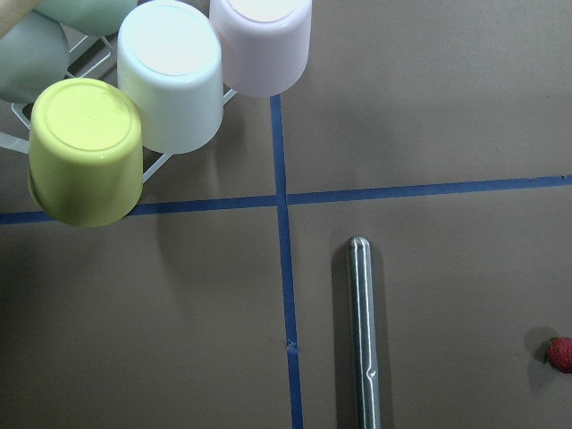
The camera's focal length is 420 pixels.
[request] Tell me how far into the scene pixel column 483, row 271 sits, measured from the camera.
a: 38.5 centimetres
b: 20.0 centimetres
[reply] a
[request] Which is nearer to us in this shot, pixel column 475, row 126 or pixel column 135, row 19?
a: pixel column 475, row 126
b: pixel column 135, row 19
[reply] b
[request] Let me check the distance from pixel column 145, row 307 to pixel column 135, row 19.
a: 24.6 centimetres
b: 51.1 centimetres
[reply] a
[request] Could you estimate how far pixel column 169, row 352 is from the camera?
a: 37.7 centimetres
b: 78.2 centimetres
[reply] a
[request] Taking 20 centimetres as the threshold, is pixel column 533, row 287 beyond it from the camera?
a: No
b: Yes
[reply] b
